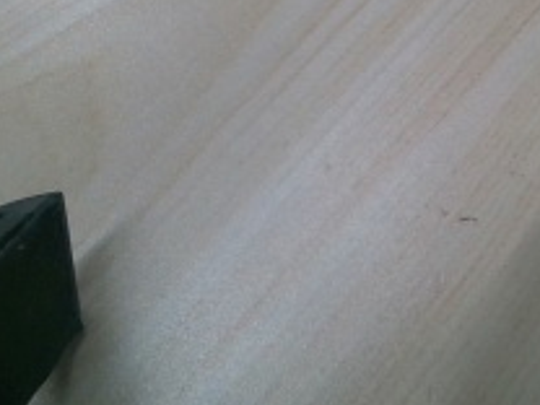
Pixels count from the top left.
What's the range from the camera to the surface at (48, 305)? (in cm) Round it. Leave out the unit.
8

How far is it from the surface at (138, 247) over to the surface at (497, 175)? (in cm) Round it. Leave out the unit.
7

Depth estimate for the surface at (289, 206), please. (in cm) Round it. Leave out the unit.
11

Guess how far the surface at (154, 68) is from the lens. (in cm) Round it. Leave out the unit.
12

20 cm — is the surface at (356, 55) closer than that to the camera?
Yes

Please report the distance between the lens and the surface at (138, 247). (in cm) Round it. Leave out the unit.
11

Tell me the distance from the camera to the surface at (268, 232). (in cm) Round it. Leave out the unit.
11

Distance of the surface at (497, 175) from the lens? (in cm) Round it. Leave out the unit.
11

